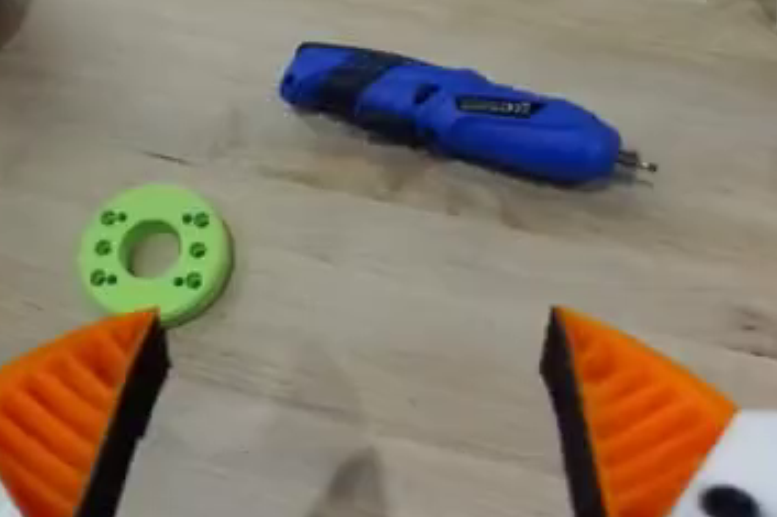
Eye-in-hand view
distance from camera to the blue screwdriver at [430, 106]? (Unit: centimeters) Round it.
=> about 47 cm
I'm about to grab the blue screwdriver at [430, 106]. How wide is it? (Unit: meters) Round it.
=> about 0.05 m
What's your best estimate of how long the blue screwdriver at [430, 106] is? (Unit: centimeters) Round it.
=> about 23 cm
